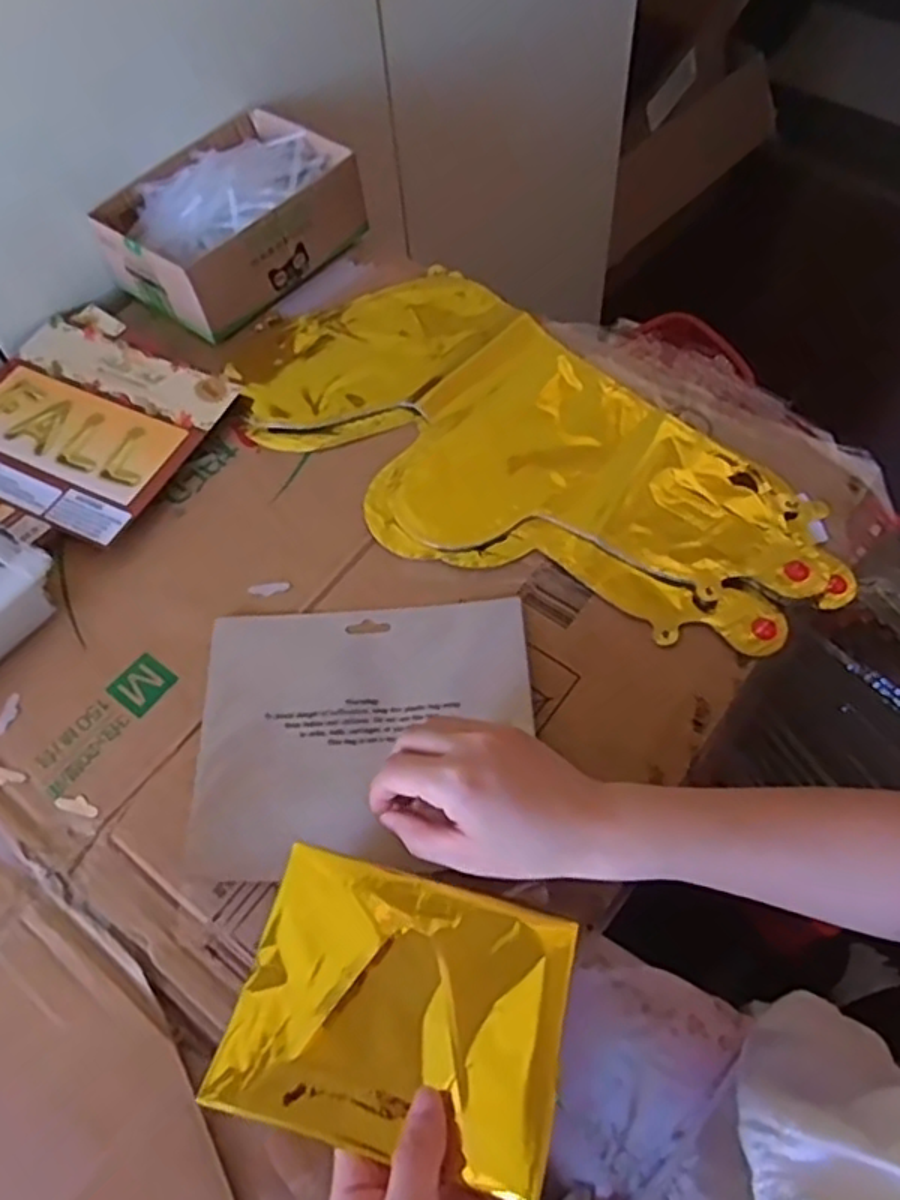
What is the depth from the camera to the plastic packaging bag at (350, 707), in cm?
48.6
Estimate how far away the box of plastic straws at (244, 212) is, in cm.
68.2
